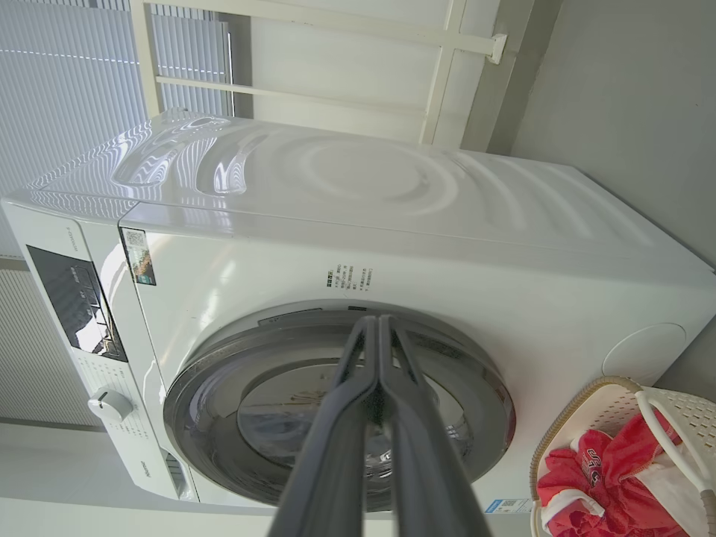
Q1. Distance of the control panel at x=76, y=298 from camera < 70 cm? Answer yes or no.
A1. yes

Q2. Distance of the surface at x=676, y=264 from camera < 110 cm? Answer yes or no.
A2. yes

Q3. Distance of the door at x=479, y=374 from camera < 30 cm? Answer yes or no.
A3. no

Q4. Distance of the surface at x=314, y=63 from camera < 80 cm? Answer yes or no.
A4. no

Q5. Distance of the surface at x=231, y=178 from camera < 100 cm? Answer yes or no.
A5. yes

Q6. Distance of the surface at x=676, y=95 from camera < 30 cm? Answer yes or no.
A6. no

